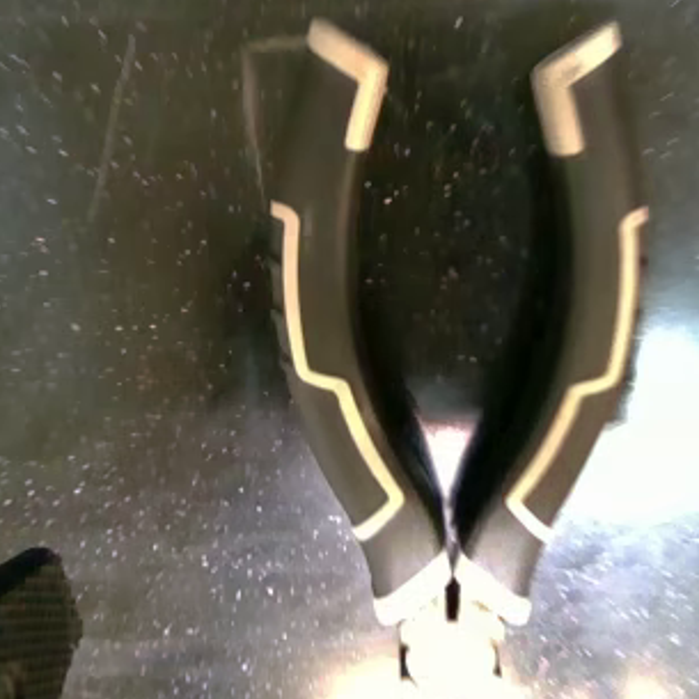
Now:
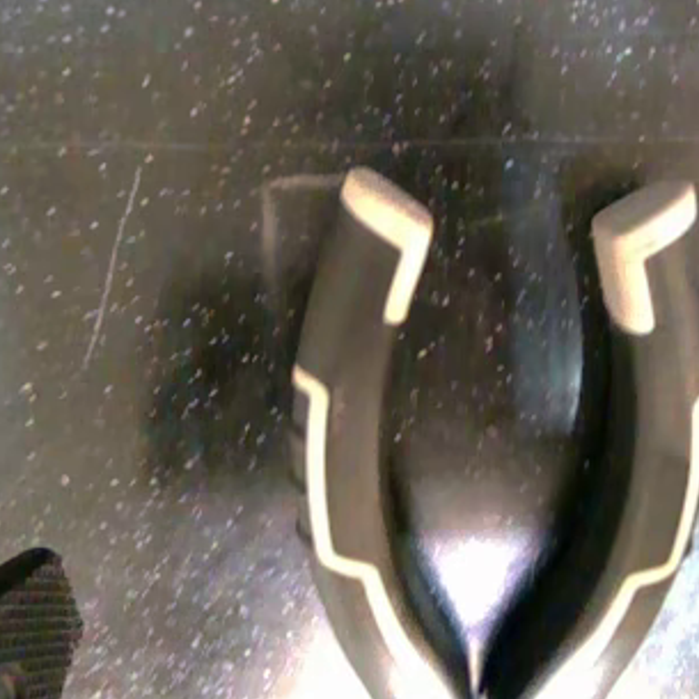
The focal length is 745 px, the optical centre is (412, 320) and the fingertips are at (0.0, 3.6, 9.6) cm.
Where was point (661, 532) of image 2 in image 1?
[599, 342]
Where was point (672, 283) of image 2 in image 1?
[600, 111]
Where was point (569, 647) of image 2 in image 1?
[523, 459]
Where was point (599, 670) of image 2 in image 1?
[551, 480]
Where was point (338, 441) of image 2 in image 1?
[308, 260]
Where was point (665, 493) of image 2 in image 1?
[600, 301]
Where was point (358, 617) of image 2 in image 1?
[334, 431]
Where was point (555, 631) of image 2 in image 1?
[513, 444]
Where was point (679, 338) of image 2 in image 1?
[608, 161]
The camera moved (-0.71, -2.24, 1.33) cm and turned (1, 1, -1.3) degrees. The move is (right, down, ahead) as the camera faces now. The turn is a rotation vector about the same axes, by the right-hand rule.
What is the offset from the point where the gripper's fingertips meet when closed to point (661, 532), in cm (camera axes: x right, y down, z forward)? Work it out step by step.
Match in image 1: (599, 342)
Lens distortion: small
Without the rotation = (599, 342) rotated by (-1, -1, 1.3) degrees = (585, 359)
Parallax in y = 359 - 532 = -173 px
Pixels from centre = 359 - 320 = 39 px
Depth = (focal length * move down - pixels from centre * move ahead) / parallax = (745 * (-2.24) - 39 * 1.33) / (-173) = (-1668.8 - 51.87) / (-173) = -1720.67 / (-173) = 9.9 cm
Right of the camera = (x - centre x) * depth / focal length = (661 - 412) * 9.9 / 745 = 3.3 cm
Down from the camera = (y - centre y) * depth / focal length = (532 - 320) * 9.9 / 745 = 2.8 cm
From the fingertips = (right, down, depth) - fingertips = (3.3, 2.8, 9.9) - (0.0, 3.6, 9.6) = (3.3, -0.8, 0.3) cm
Is that point where the fingertips would close? maybe
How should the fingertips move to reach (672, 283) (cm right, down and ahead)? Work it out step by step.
Match in image 1: (600, 111)
Lens distortion: small
Without the rotation = (600, 111) rotated by (-1, -1, 1.3) degrees = (590, 130)
Parallax in y = 130 - 283 = -153 px
Pixels from centre = 130 - 320 = -190 px
Depth = (focal length * move down - pixels from centre * move ahead) / parallax = (745 * (-2.24) - (-190) * 1.33) / (-153) = (-1668.8 - (-252.7)) / (-153) = -1416.1 / (-153) = 9.3 cm
Right of the camera = (x - centre x) * depth / focal length = (672 - 412) * 9.3 / 745 = 3.2 cm
Down from the camera = (y - centre y) * depth / focal length = (283 - 320) * 9.3 / 745 = -0.5 cm
From the fingertips = (right, down, depth) - fingertips = (3.2, -0.5, 9.3) - (0.0, 3.6, 9.6) = (3.2, -4.1, -0.3) cm
Is that point where the fingertips would close? no
